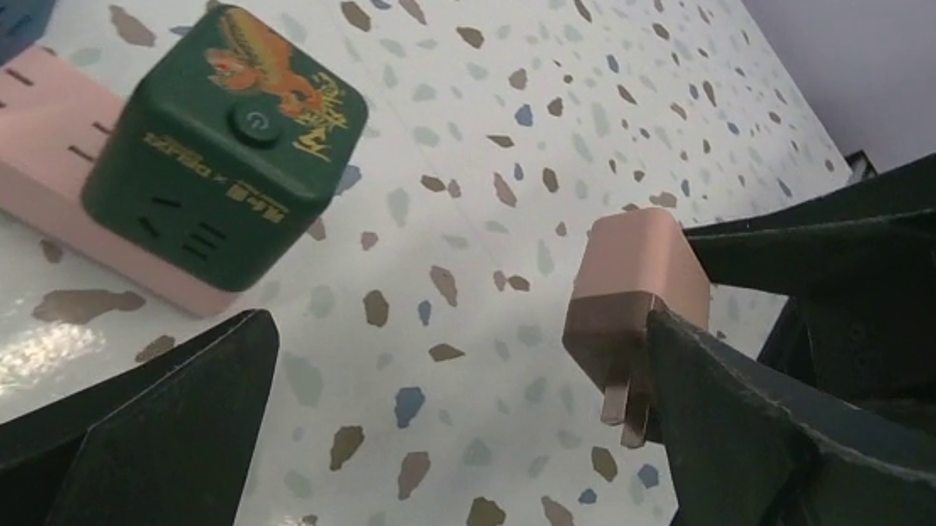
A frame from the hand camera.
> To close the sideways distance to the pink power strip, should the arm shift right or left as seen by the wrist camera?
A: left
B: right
A: left
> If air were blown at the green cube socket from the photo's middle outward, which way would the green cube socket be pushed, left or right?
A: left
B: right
A: left
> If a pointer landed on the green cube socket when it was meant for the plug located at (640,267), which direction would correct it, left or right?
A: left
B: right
B: right
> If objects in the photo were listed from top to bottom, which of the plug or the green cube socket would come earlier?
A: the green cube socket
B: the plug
A: the green cube socket
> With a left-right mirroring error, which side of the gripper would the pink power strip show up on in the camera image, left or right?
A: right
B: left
A: right
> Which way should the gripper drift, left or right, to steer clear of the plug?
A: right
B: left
B: left
